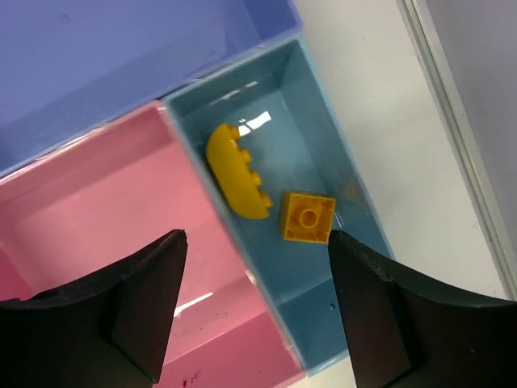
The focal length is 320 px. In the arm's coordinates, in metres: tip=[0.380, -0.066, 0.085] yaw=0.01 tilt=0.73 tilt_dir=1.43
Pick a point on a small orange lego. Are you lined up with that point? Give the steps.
Small orange lego: pixel (305, 213)
Spot straight below the gripper: (245, 214)
Offset right in the picture ≈ 0.042 m
Offset up in the picture ≈ -0.002 m
Picture right, in the arm's axes = (cos(yaw), sin(yaw)) = (cos(0.01), sin(0.01)) = (1.000, 0.010)
Picture up, in the arm's axes = (-sin(yaw), cos(yaw)) = (-0.010, 1.000)
Move = offset right × picture right + offset up × picture up = 0.042 × (1.000, 0.010) + (-0.002) × (-0.010, 1.000) = (0.042, -0.002) m
New position = tip + move = (0.380, -0.066) + (0.042, -0.002) = (0.422, -0.068) m
Length of the move = √(0.042² + (-0.002)²) = 0.042 m
Lined up (within 0.02 m)? 0.042 ≥ 0.02, so no
